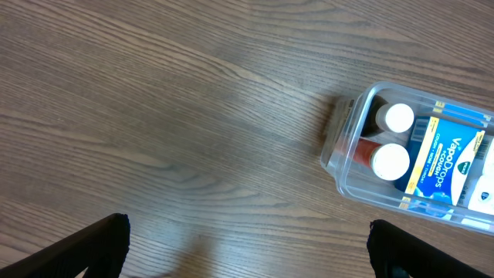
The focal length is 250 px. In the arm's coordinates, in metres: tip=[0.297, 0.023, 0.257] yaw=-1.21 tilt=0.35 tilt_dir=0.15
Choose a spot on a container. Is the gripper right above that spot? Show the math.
Container: at (371, 190)
Where the gripper would land: (233, 141)
Gap right in the picture ~ 0.168 m
Gap up in the picture ~ -0.051 m
Picture right, in the arm's axes = (cos(yaw), sin(yaw)) = (cos(-1.21), sin(-1.21)) = (0.353, -0.936)
Picture up, in the arm's axes = (-sin(yaw), cos(yaw)) = (0.936, 0.353)
Move = gap right * picture right + gap up * picture up = 0.168 * (0.353, -0.936) + (-0.051) * (0.936, 0.353) = (0.012, -0.175) m
New position = tip + move = (0.297, 0.023) + (0.012, -0.175) = (0.309, -0.152) m
Length of the move = sqrt(0.012**2 + (-0.175)**2) = 0.175 m
Lined up (within 0.02 m)? 0.175 >= 0.02, so no
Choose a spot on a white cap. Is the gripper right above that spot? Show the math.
White cap: at (390, 159)
Where the gripper would land: (233, 141)
Gap right in the picture ~ 0.140 m
Gap up in the picture ~ 0.002 m
Picture right, in the arm's axes = (cos(yaw), sin(yaw)) = (cos(-1.21), sin(-1.21)) = (0.353, -0.936)
Picture up, in the arm's axes = (-sin(yaw), cos(yaw)) = (0.936, 0.353)
Move = gap right * picture right + gap up * picture up = 0.140 * (0.353, -0.936) + 0.002 * (0.936, 0.353) = (0.051, -0.130) m
New position = tip + move = (0.297, 0.023) + (0.051, -0.130) = (0.348, -0.107) m
Length of the move = sqrt(0.051**2 + (-0.130)**2) = 0.140 m
Lined up (within 0.02 m)? 0.140 >= 0.02, so no
